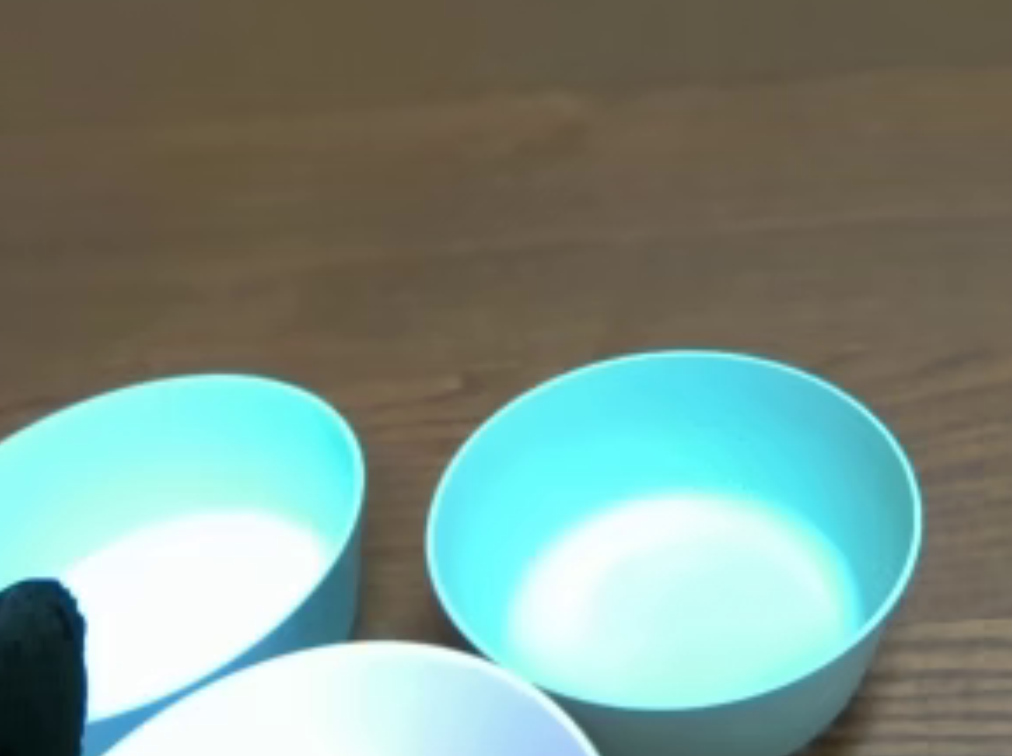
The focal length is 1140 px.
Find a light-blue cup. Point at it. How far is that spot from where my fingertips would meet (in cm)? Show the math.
Where the fingertips would meet: at (641, 640), depth ~ 9.5 cm
Light-blue cup: at (674, 512), depth ~ 33.2 cm
Forward = object depth - fingertip depth = 33.2 - 9.5 = 23.7 cm
Right of the fingertips ~ 0.7 cm
Down from the fingertips ~ 4.6 cm
Straight-line distance = sqrt(forward**2 + right**2 + down**2) = sqrt(23.7**2 + 0.7**2 + 4.6**2) = 24.2 cm
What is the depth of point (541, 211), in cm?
50.5
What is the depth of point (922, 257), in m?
0.450
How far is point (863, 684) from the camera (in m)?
0.283
